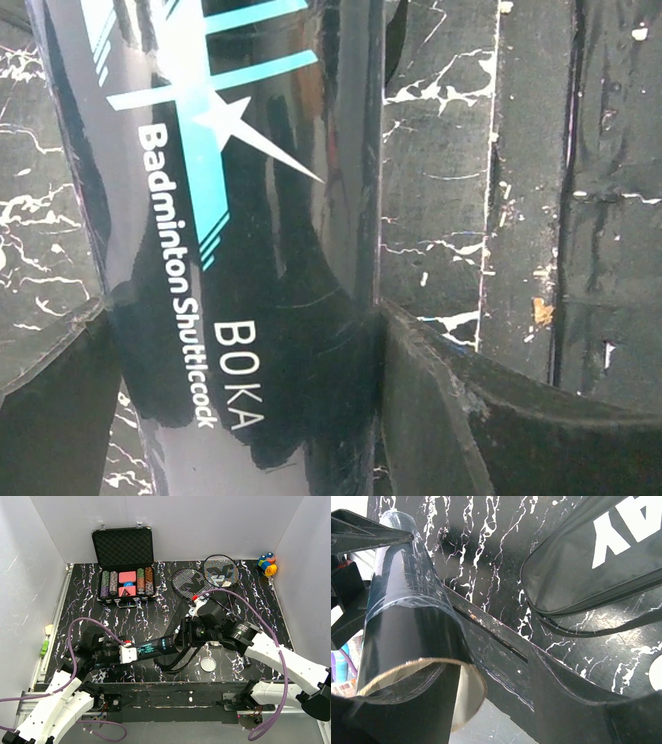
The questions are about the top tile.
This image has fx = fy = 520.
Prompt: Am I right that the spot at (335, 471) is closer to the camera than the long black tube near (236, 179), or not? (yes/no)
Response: No

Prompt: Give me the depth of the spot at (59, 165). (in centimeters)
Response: About 31.9 cm

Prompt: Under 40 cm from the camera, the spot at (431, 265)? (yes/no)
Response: Yes

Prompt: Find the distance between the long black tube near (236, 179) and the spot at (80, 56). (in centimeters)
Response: About 3.1 cm

